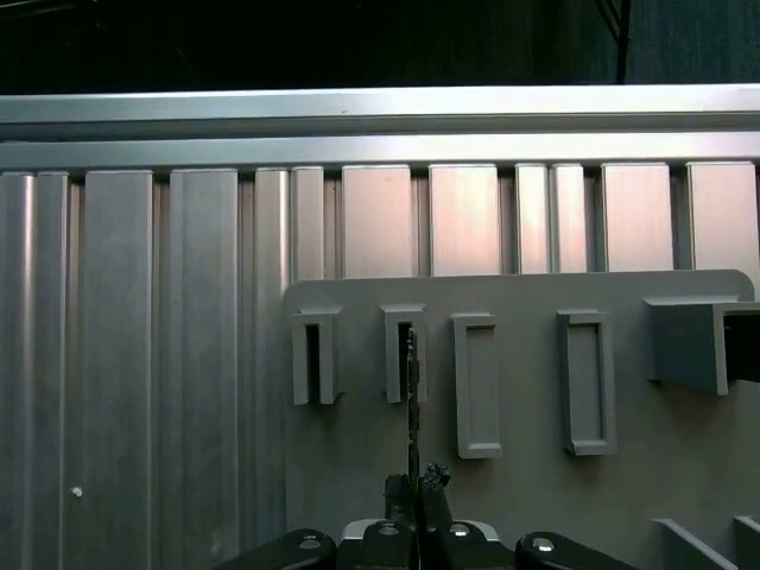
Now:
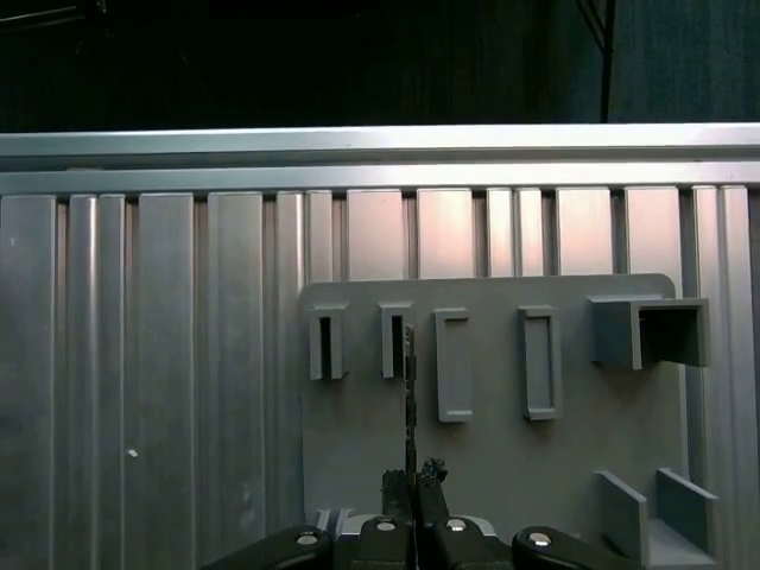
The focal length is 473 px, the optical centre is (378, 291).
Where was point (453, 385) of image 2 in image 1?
[476, 411]
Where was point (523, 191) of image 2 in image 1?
[560, 168]
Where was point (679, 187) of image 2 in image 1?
[756, 163]
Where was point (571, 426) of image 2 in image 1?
[624, 463]
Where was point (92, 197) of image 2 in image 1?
[27, 176]
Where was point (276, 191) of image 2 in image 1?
[254, 168]
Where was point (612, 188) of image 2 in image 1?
[671, 164]
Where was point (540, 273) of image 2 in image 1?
[583, 270]
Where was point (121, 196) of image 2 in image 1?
[64, 174]
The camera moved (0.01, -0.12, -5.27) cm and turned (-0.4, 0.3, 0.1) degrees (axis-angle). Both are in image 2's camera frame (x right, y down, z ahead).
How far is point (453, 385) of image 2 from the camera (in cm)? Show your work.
Same point in image 1: (476, 411)
Lens distortion: small
Corrected for the turn = (476, 411) rotated by (0.4, -0.3, -0.1) degrees = (473, 407)
Shift in y = 407 - 385 = 22 px
Pixels from centre = 407 - 291 = 116 px
Depth = (focal length * move down - pixels from centre * move ahead) / shift = (473 * (-0.12) - 116 * (-5.27)) / 22 = (-56.76 - (-611.32)) / 22 = 554.56 / 22 = 25.2 cm
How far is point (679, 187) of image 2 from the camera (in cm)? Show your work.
Same point in image 1: (756, 163)
Lens distortion: small
Corrected for the turn = (756, 163) rotated by (0.4, -0.3, -0.1) degrees = (752, 159)
Shift in x = 752 - 679 = 73 px
Pixels from centre = 752 - 378 = 374 px
Depth = (focal length * move right - pixels from centre * move ahead) / shift = (473 * 0.01 - 374 * (-5.27)) / 73 = (4.73 - (-1970.98)) / 73 = 1975.71 / 73 = 27.1 cm
